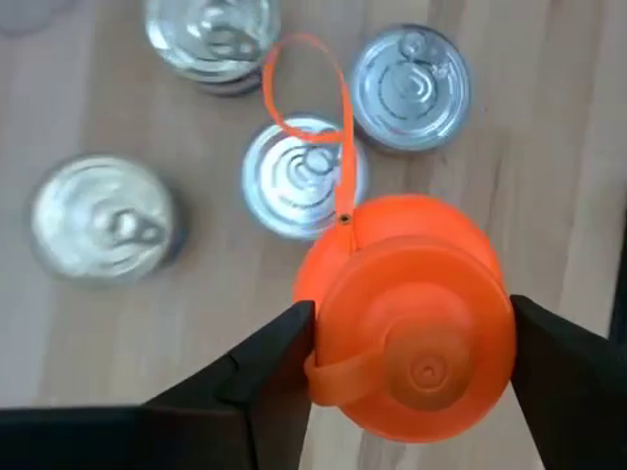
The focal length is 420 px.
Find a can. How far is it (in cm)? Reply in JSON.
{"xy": [409, 80], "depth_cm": 28.8}
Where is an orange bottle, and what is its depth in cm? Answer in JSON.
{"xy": [412, 359], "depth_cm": 8.5}
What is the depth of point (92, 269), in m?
0.26
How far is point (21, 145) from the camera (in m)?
0.29
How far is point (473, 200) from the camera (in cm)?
32.5
